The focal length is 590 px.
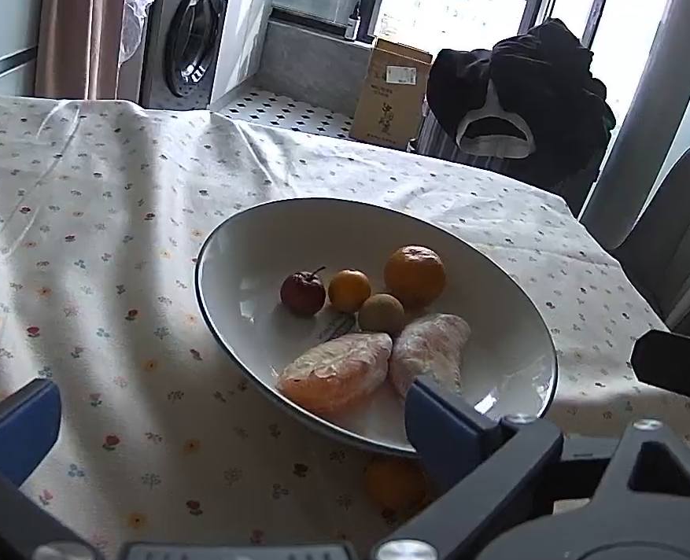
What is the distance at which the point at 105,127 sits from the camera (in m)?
0.47

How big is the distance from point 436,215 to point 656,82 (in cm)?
102.3

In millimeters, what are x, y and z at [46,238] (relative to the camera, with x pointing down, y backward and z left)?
(-24, -326, 182)

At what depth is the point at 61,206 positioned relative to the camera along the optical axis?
358mm

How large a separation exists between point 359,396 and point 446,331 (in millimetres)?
80

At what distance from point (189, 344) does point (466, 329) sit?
16.5 cm

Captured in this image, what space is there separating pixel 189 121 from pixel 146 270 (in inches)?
9.23

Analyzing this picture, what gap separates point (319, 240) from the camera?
371 millimetres

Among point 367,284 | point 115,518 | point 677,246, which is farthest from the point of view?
point 677,246

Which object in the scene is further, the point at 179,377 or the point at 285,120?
the point at 285,120

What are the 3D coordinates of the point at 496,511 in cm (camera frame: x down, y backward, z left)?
(3.1, -7.4, -2.2)

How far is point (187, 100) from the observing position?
1944 millimetres

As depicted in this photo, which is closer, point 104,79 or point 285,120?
point 104,79

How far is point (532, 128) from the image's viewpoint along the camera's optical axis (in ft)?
3.99

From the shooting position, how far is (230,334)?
0.920ft

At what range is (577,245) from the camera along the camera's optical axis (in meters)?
0.54

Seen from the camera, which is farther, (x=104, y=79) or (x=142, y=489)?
(x=104, y=79)

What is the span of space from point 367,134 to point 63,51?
63.55 inches

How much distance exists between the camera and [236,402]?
27.2cm

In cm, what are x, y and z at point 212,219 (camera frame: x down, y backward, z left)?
(-4.2, -39.9, 9.2)

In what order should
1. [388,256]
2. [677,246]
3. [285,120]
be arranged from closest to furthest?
[388,256], [677,246], [285,120]

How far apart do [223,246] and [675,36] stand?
4.160ft

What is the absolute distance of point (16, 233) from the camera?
1.055 ft
